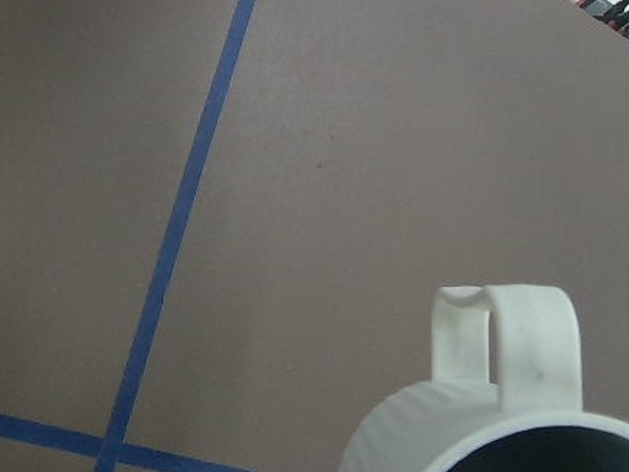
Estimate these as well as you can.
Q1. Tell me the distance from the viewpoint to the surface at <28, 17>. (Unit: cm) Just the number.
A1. 36.8

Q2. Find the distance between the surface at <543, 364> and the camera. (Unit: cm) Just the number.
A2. 15.5

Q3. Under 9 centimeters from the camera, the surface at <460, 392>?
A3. No.

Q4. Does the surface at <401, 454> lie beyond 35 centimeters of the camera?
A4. No.

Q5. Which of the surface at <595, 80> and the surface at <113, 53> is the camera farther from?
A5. surface at <595, 80>

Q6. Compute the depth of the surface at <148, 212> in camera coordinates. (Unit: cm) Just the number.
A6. 38.6

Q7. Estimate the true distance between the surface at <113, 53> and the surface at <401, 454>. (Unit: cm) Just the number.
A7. 29.7

